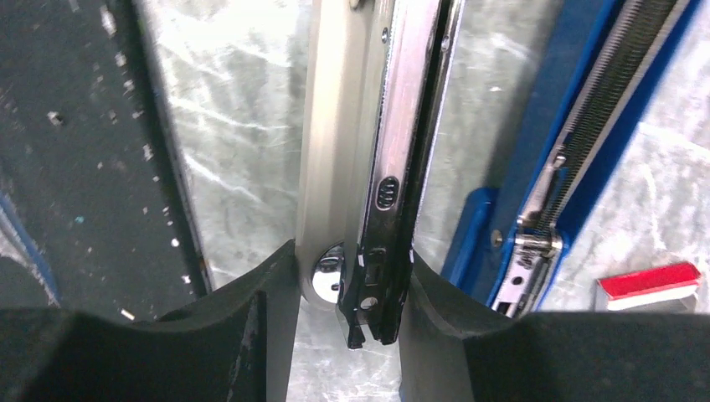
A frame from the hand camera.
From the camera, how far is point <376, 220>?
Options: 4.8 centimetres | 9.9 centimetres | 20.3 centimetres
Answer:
9.9 centimetres
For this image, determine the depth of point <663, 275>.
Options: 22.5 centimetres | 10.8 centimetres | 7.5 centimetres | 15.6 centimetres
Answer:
15.6 centimetres
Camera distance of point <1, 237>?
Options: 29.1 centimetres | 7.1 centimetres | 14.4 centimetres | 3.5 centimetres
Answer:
14.4 centimetres
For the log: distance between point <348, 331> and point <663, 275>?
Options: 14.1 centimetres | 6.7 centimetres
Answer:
14.1 centimetres
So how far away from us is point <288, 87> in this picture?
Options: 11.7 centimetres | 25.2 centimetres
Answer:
11.7 centimetres
